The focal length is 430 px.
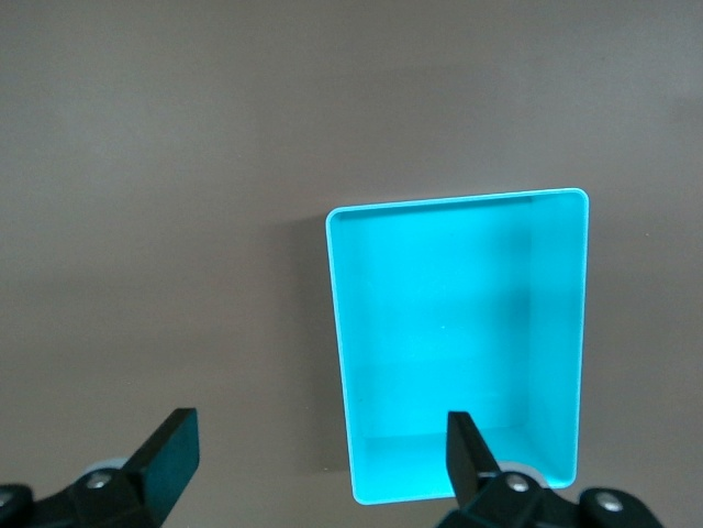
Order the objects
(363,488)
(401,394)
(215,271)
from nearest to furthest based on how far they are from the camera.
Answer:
(363,488) → (215,271) → (401,394)

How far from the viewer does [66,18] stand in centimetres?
43.8

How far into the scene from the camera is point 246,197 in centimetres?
48.0

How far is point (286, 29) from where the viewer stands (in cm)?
44.3

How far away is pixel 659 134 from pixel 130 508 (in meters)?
0.579

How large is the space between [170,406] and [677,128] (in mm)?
681

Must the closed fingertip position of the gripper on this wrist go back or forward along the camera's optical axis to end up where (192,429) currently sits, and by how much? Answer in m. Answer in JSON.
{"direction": "back", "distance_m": 0.019}

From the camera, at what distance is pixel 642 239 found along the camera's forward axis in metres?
0.496

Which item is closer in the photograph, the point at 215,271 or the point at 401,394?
the point at 215,271

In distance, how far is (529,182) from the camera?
1.574 ft

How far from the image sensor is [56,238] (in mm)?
487

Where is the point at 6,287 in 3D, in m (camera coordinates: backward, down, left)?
(-0.498, 0.026, 0.412)

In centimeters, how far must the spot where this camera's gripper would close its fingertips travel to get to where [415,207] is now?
35.0

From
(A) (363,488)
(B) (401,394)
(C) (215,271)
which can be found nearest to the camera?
(A) (363,488)

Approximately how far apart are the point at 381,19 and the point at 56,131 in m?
0.373

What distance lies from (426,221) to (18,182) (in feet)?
1.519

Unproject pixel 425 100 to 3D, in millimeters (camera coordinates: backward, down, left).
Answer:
(-460, -179, -78)

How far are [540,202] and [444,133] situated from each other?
0.427 ft

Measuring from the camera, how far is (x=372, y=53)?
0.449m

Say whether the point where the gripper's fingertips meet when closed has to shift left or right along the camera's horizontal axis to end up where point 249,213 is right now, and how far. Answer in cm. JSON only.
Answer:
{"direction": "left", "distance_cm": 10.8}

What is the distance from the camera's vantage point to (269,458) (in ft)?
1.813

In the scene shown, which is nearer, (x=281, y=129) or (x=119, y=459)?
(x=281, y=129)

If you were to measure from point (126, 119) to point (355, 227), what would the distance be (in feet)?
0.907

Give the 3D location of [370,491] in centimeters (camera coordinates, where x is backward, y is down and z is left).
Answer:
(-45.4, 24.2, -1.8)

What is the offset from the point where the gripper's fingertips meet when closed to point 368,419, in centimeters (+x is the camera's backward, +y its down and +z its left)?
(-38.0, 13.7, -2.9)

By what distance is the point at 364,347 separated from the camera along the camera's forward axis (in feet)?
1.711

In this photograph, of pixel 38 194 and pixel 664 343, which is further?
pixel 664 343
